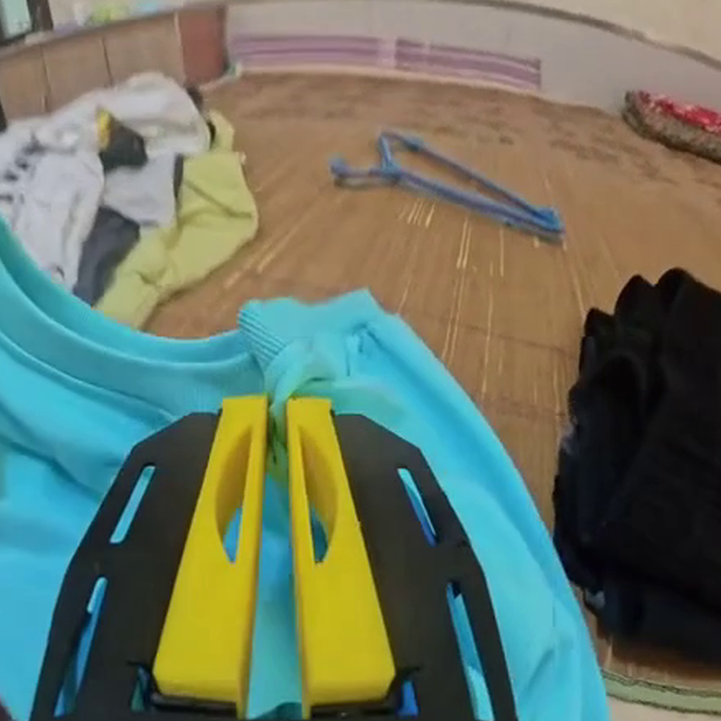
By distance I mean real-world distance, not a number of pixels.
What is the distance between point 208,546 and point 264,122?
1.215m

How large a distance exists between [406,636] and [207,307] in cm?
41.9

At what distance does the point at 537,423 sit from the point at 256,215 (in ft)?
1.376

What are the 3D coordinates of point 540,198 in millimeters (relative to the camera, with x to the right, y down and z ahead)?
(321, -281, 773)

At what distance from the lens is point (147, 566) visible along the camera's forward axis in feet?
0.215

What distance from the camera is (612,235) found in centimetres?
69.5

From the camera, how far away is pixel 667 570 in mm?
213

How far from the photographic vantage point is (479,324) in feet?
1.510

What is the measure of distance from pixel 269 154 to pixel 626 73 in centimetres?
170.7

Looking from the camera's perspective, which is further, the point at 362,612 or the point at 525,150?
the point at 525,150

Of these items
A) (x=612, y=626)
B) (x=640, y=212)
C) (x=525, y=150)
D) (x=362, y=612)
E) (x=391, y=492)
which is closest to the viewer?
(x=362, y=612)

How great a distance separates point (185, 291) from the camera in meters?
0.458

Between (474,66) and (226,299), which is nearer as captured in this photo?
(226,299)

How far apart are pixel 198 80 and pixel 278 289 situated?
178.0 cm

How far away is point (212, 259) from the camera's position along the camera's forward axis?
503 millimetres

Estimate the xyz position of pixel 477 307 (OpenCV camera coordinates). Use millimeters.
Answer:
(123, -55, 483)

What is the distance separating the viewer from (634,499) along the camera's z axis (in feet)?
0.776

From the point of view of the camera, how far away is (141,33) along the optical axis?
151.7cm

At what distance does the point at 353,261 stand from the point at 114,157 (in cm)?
37.9

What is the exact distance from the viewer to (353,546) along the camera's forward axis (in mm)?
76

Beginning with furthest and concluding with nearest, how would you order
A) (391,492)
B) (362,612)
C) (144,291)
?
(144,291) > (391,492) > (362,612)

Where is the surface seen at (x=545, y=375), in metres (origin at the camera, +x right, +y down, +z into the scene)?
(0.169, 0.011, 0.411)

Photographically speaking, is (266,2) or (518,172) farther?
(266,2)
